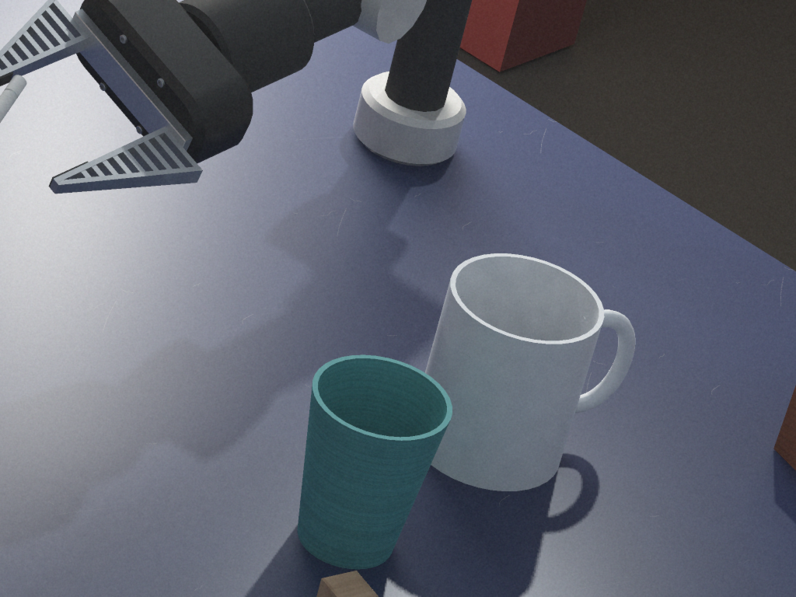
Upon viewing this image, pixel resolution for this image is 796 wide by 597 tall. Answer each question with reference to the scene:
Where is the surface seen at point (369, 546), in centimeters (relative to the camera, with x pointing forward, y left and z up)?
(173.6, 1.5, -13.3)

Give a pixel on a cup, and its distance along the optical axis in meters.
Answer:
[366, 456], 1.693 meters

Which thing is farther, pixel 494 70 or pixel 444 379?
pixel 494 70

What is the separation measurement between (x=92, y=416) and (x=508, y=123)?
49.1 centimetres

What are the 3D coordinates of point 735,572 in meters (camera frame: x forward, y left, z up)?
(1.819, -0.190, -0.154)

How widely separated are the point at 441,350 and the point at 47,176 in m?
0.325

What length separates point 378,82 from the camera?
2.128 m

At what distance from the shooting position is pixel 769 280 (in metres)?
2.096

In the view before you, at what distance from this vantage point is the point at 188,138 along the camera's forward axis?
5.828 feet

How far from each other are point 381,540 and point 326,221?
1.151ft

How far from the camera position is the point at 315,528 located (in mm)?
1737

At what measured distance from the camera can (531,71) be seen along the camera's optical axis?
359.4 centimetres

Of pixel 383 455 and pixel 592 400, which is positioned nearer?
pixel 383 455

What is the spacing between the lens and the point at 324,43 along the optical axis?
2.230 meters

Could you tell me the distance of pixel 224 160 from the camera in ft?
6.795

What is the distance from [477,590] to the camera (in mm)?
1753

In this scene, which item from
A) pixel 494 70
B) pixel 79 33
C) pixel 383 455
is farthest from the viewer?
pixel 494 70
